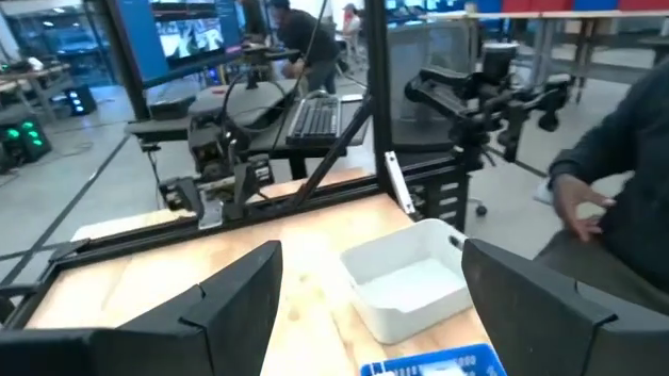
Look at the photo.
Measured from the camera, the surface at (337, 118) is 111 cm away.
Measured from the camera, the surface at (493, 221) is 204 cm away.
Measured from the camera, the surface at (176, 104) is 113 cm away.
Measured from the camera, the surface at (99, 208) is 272 cm away.
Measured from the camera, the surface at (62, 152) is 410 cm away.
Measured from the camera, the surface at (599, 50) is 344 cm away.
